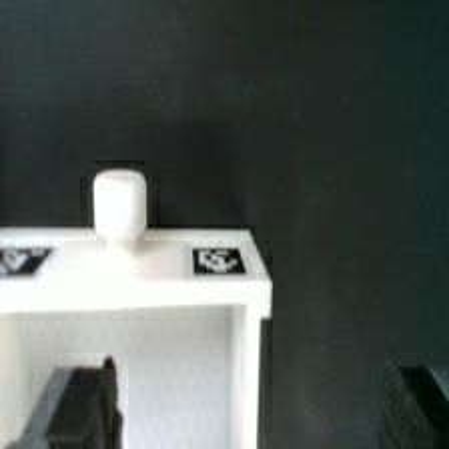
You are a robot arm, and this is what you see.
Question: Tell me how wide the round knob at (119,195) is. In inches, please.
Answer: 0.7in

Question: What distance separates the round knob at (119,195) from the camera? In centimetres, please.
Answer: 11.8cm

